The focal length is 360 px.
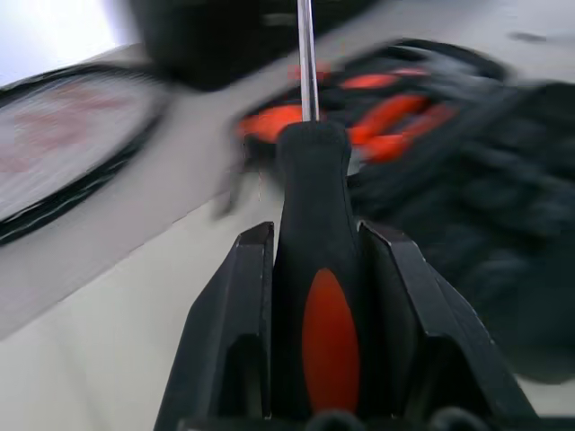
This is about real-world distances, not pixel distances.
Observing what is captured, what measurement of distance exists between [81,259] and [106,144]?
13.4 centimetres

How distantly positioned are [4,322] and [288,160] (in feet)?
0.767

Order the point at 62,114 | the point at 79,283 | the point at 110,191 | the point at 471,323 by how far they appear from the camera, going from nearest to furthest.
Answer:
1. the point at 471,323
2. the point at 79,283
3. the point at 110,191
4. the point at 62,114

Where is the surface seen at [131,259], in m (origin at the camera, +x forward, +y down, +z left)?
(0.250, 0.030, 0.110)

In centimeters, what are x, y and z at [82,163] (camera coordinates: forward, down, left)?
(32.1, -4.9, 18.8)

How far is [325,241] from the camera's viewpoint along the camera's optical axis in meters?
0.084

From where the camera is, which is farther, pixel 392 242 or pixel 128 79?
pixel 128 79

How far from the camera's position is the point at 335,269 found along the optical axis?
7.7 centimetres

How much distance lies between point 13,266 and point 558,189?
38.4cm

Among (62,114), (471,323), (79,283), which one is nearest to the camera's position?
(471,323)

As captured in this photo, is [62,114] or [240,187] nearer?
[240,187]

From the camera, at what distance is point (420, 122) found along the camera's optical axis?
0.952ft

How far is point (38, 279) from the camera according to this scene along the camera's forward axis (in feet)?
0.808

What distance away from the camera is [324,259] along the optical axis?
0.080m

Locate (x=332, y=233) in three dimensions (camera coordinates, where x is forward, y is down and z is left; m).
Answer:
(0.086, 0.004, -0.011)

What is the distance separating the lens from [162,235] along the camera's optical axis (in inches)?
10.28

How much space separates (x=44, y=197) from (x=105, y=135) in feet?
0.298

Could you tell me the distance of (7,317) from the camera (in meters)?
0.229

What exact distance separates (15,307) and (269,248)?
24.1 centimetres

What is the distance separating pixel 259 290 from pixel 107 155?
315 mm

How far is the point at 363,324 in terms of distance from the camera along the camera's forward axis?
7.1cm

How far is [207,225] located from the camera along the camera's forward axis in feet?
0.859

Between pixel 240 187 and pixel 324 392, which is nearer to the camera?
pixel 324 392
